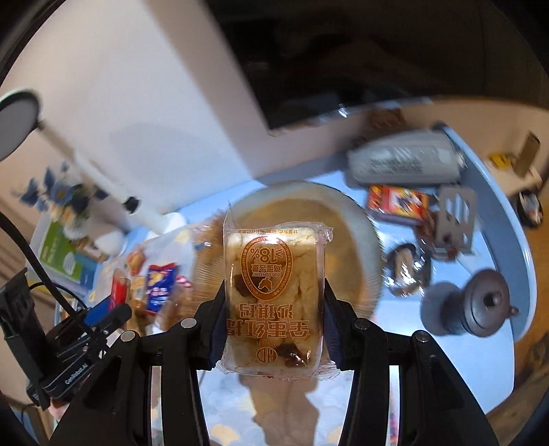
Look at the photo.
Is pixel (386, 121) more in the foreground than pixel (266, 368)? No
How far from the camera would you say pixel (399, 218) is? Around 28.8 cm
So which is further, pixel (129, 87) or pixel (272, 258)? Pixel (129, 87)
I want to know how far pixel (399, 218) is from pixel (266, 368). Around 29.4 cm
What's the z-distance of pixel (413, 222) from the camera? Around 27.9 cm
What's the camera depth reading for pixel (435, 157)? Around 26.2 cm
